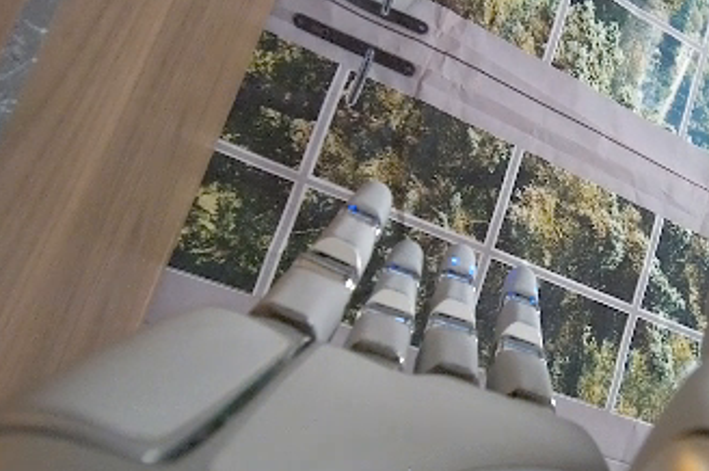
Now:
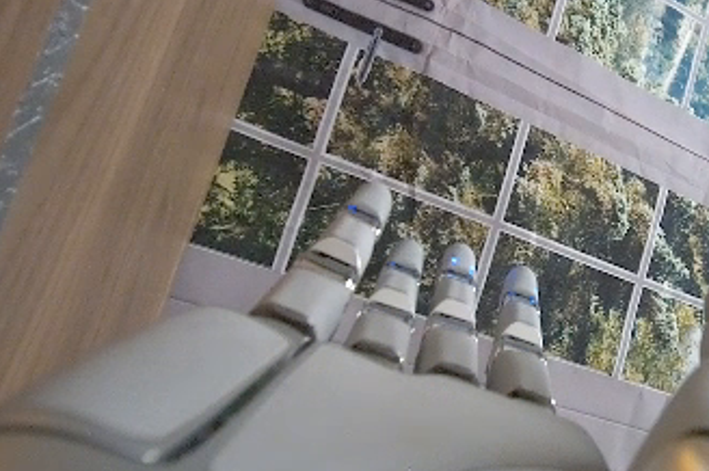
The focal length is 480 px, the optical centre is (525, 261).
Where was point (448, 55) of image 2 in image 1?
[441, 78]
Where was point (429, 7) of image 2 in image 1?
[422, 30]
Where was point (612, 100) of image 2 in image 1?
[608, 126]
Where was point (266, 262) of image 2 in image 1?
[247, 288]
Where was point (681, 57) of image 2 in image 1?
[679, 84]
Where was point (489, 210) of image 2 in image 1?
[480, 237]
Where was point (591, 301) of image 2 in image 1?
[583, 331]
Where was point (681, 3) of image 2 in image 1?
[680, 30]
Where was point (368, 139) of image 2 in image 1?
[357, 162]
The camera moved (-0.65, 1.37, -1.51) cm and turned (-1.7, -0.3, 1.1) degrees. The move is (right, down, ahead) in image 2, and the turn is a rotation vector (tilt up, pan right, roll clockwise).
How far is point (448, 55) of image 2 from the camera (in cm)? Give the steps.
Match in image 1: (441, 78)
Lens distortion: small, but non-square pixels can throw off triangulation
Estimated depth: about 53.0 cm
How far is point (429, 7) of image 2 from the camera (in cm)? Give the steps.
Match in image 1: (422, 30)
Lens distortion: small, but non-square pixels can throw off triangulation
Estimated depth: about 52.5 cm
